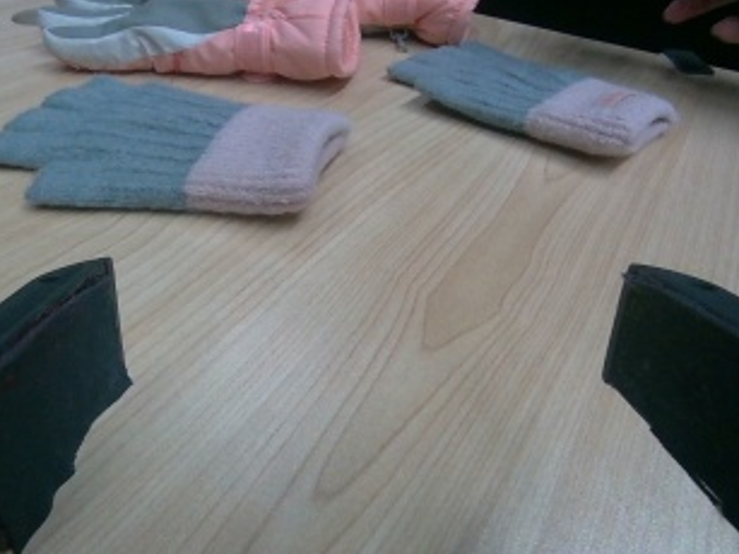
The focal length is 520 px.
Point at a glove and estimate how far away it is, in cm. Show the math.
Pixel: (540, 102)
Edges: (401, 61), (658, 135)
Apparent size = √((658 − 401)² + (135 − 61)²) = 267 px
Physical size ≈ 15.2 cm
Depth = focal length × physical size ÷ apparent size = 520 × 15.2 ÷ 267 = 29.6 cm
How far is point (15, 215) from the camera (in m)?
0.208
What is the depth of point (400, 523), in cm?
12.3
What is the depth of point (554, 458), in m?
0.138
